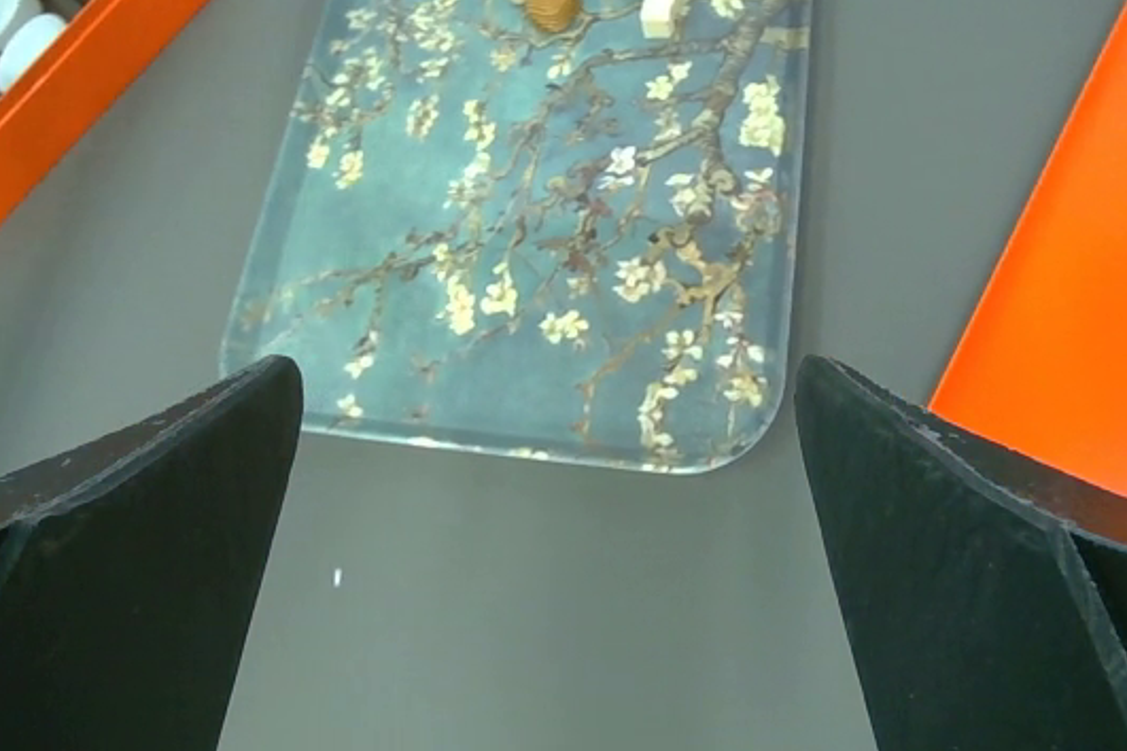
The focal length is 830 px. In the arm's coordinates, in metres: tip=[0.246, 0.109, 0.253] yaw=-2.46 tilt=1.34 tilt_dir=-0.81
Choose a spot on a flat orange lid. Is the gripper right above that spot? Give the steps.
Flat orange lid: pixel (1119, 232)
Going straight down, the gripper lands at: (737, 542)
Offset right in the image ≈ 0.173 m
Offset up in the image ≈ 0.117 m
Image right, in the arm's axes = (cos(yaw), sin(yaw)) = (cos(-2.46), sin(-2.46)) = (-0.777, -0.630)
Image up, in the arm's axes = (-sin(yaw), cos(yaw)) = (0.630, -0.777)
Move = offset right × image right + offset up × image up = 0.173 × (-0.777, -0.630) + 0.117 × (0.630, -0.777) = (-0.061, -0.200) m
Goal = tip + move = (0.246, 0.109) + (-0.061, -0.200) = (0.185, -0.091) m
Distance to move = √((-0.061)² + (-0.200)²) = 0.209 m
Lined up (within 0.02 m)? 0.209 ≥ 0.02, so no
